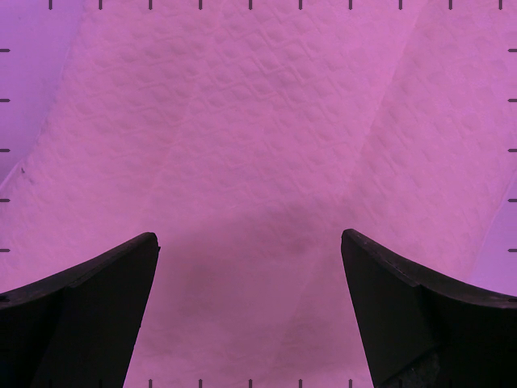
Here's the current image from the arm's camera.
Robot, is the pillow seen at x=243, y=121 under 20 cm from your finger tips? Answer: yes
